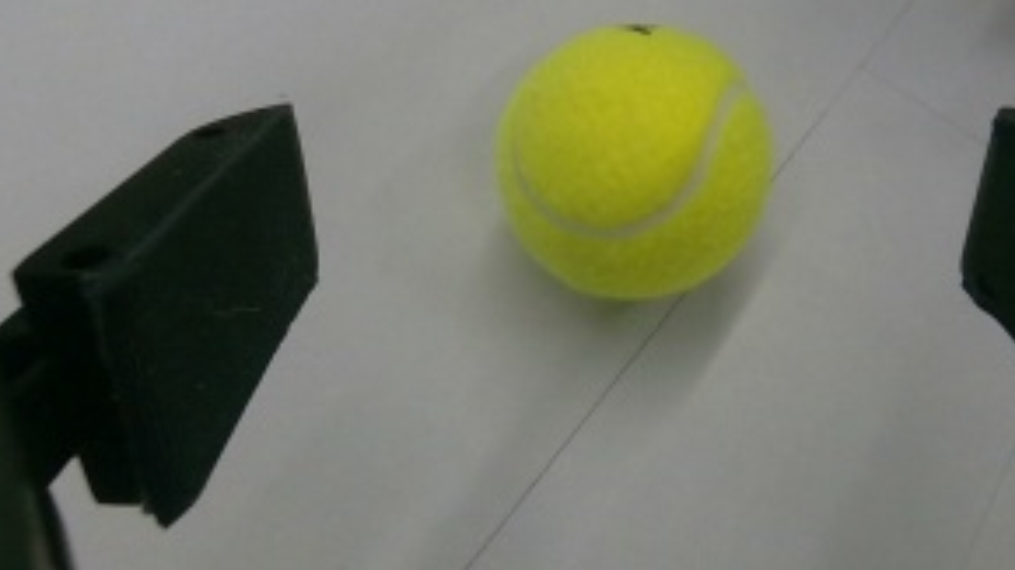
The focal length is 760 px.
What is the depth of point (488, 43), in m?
0.24
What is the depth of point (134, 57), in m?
0.22
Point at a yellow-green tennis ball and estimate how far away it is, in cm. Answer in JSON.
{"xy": [635, 138], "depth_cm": 15.5}
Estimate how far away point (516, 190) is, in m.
0.17
